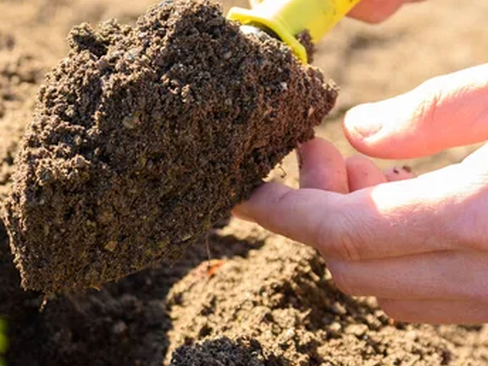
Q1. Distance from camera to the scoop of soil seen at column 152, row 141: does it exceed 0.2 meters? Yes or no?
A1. Yes.

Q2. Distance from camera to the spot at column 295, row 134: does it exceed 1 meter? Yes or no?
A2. No.

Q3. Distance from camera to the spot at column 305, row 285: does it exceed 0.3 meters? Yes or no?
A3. Yes.

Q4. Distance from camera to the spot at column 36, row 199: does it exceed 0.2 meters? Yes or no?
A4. Yes.

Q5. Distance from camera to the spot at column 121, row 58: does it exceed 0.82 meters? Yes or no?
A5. No.

